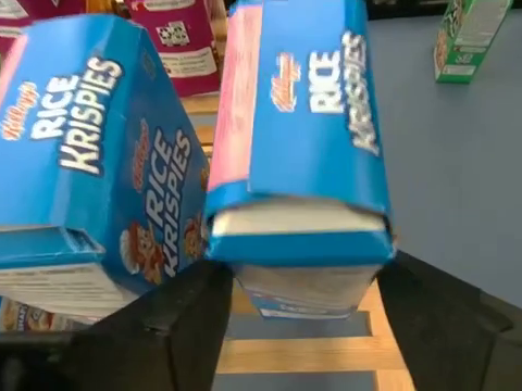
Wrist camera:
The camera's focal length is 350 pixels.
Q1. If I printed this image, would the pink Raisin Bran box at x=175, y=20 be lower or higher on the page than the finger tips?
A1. higher

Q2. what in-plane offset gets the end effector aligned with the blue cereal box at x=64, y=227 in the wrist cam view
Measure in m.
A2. left by 0.050 and up by 0.027

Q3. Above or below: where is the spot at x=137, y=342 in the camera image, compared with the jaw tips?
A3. below

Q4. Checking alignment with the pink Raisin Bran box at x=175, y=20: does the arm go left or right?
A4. left

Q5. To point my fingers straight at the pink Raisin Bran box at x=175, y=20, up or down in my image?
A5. up

